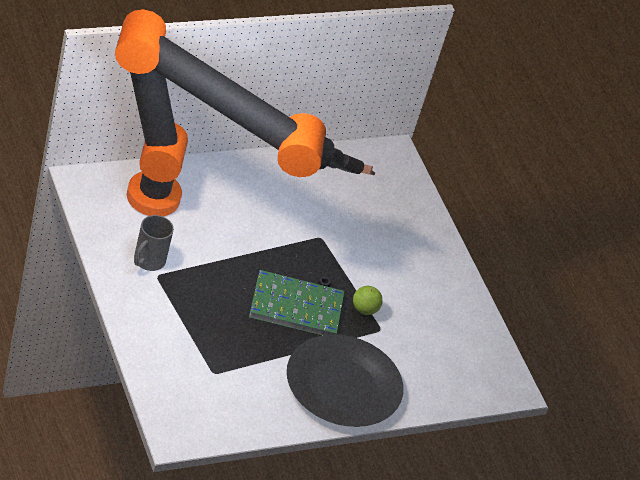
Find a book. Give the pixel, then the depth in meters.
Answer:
(296, 304), 4.990 meters

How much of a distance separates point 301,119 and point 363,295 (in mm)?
449

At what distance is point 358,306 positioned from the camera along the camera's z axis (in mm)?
5007

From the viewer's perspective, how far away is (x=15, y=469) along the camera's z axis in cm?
560.1

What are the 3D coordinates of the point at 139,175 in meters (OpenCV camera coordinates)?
(-0.428, -0.153, 5.154)

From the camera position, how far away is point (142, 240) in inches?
194.62

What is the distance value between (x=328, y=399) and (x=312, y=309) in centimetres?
25.3

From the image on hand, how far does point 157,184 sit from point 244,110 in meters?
0.375

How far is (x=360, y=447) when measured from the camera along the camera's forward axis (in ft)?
19.355

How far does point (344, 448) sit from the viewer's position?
19.308 feet

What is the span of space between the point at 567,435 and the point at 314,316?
1.372 m

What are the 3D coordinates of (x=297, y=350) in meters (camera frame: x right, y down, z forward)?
(-0.051, 0.249, 4.891)

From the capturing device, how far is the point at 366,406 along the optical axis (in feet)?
15.891

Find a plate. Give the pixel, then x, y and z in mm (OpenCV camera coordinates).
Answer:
(345, 380), at (57, 316, 4884)

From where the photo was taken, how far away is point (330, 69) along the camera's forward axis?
5237 mm

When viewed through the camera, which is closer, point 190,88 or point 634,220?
point 190,88

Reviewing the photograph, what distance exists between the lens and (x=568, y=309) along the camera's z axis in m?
6.441

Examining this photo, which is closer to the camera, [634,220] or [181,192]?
[181,192]

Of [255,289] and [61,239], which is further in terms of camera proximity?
[61,239]
